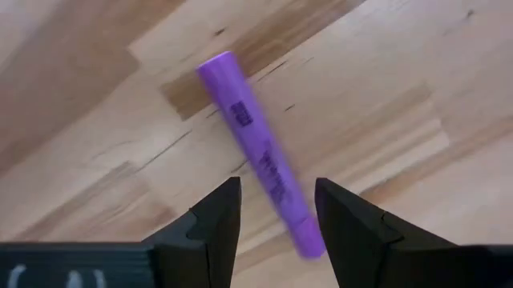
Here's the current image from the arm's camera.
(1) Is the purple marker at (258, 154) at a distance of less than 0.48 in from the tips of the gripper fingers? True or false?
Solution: false
